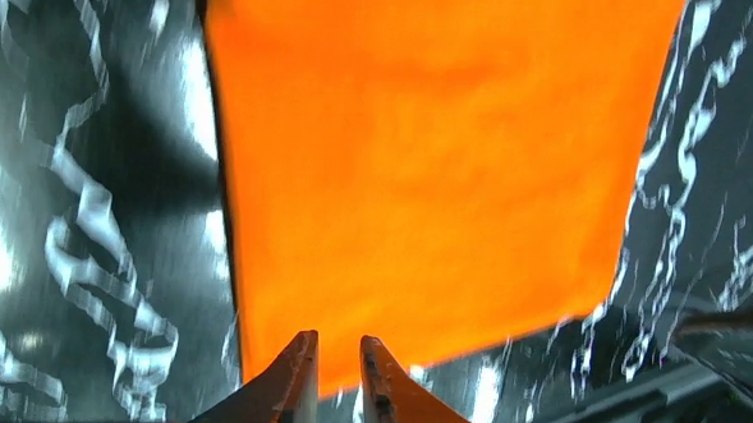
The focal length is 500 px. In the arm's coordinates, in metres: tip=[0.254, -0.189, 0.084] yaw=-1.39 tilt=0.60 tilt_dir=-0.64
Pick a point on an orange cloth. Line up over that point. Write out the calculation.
Orange cloth: pixel (434, 129)
Where the gripper would land: (267, 261)
Error right in the picture: about 0.075 m
Error up in the picture: about 0.047 m
Picture right, in the arm's axes = (cos(yaw), sin(yaw)) = (cos(-1.39), sin(-1.39)) = (0.180, -0.984)
Picture up, in the arm's axes = (-sin(yaw), cos(yaw)) = (0.984, 0.180)
Move = error right * picture right + error up * picture up = 0.075 * (0.180, -0.984) + 0.047 * (0.984, 0.180) = (0.060, -0.065) m
Target = tip + move = (0.254, -0.189) + (0.060, -0.065) = (0.314, -0.254) m
Length of the move = sqrt(0.060^2 + (-0.065)^2) = 0.088 m
Lined up before moving (within 0.02 m)? 0.088 >= 0.02, so no
